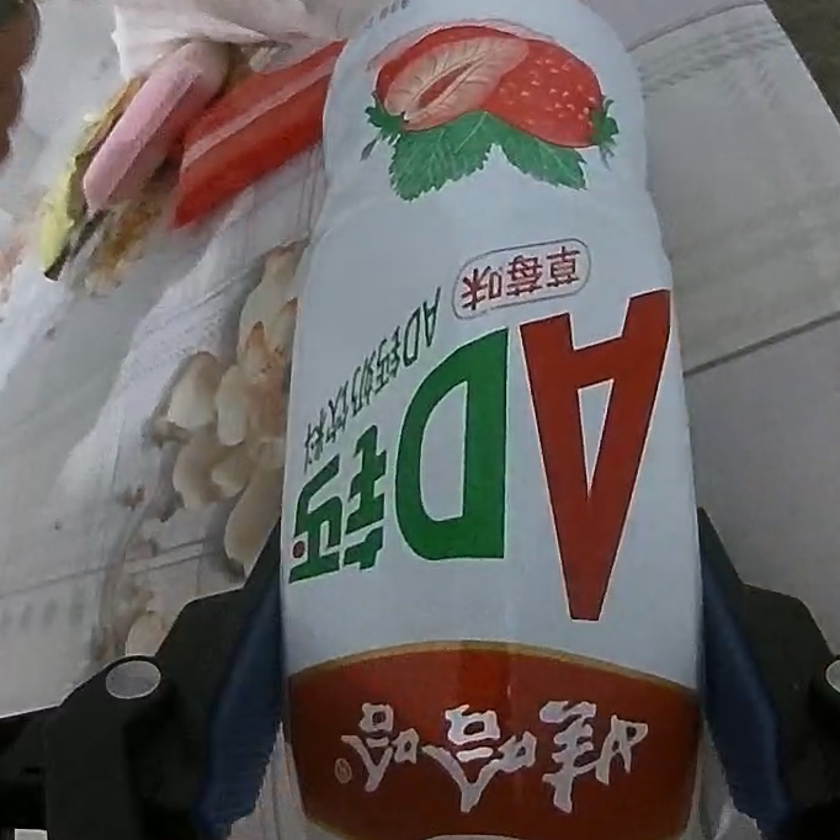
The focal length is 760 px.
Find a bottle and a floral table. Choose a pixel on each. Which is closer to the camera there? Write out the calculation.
Bottle: pixel (482, 328), depth: about 9.7 cm
Floral table: pixel (186, 402), depth: about 26.0 cm
Comparison: 9.7 < 26.0
Closer to the camera: bottle
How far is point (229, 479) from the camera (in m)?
0.223
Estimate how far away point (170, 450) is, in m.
0.253
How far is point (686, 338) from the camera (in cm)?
15.5
